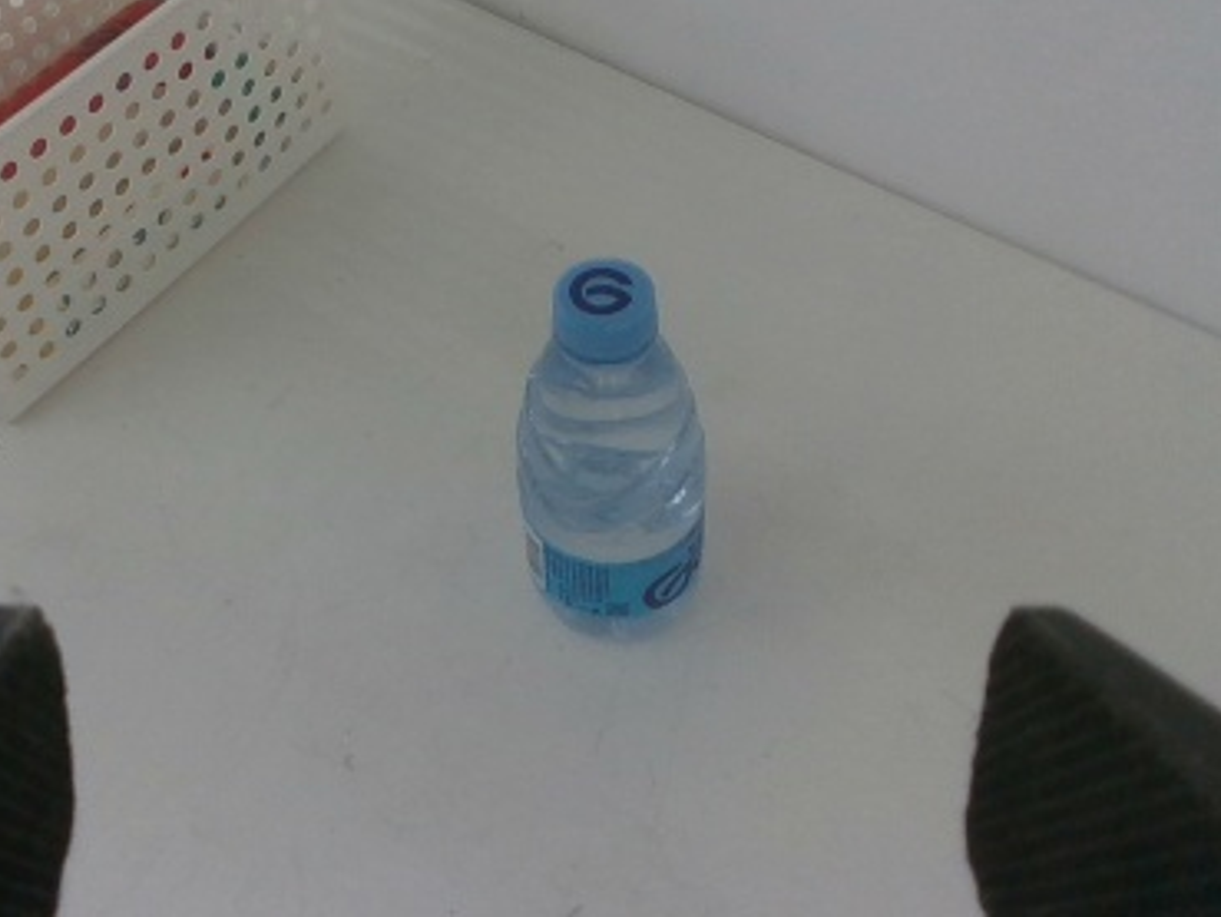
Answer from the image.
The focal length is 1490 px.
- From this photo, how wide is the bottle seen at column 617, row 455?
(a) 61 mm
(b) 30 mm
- a
